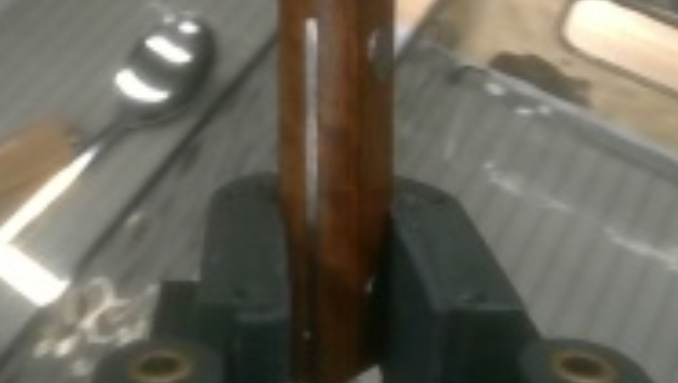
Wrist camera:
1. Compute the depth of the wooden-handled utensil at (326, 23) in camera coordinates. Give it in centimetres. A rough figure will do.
9
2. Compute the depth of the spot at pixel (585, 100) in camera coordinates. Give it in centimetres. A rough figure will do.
33
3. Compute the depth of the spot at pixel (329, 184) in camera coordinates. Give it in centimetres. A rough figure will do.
9
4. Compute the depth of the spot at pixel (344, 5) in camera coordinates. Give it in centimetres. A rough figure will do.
9
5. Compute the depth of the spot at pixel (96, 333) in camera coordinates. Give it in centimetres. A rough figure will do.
22
